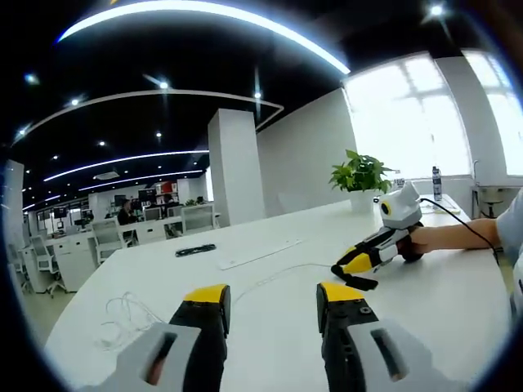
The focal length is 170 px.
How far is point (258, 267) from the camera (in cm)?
38.9
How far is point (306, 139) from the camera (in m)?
2.837
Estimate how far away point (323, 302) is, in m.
0.086
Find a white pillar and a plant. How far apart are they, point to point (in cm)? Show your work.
White pillar: pixel (233, 147), depth ≈ 268.7 cm
Plant: pixel (358, 175), depth ≈ 81.6 cm
Gap in the image plane ≈ 133.6 cm
Depth gap = 268.7 - 81.6 = 187.1 cm
Straight-line distance = √(gap in the image plane² + depth gap²) = √(133.6² + 187.1²) = 229.9 cm
